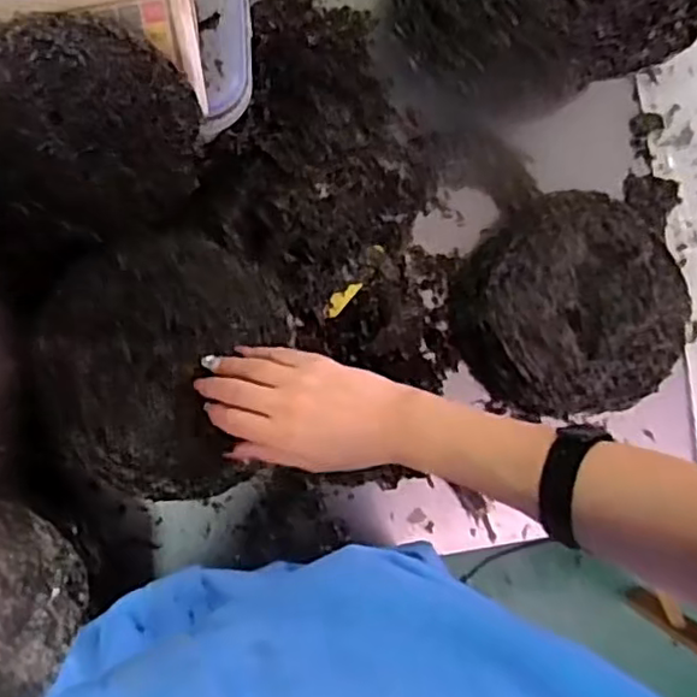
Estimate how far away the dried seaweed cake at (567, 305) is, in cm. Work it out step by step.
Endpoints: (446, 305), (690, 305)
True size ≈ 24.7 cm
Size in pixels = 690 - 446 = 244 px
Focal length ≈ 740 px
Depth = focal length × true size / size in pixels = 740 × 24.7 / 244 = 74.9 cm
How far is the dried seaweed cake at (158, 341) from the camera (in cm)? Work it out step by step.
Endpoints: (166, 230), (166, 501)
True size ≈ 21.6 cm
Size in pixels = 501 - 230 = 271 px
Depth = focal length × true size / size in pixels = 740 × 21.6 / 271 = 59.0 cm
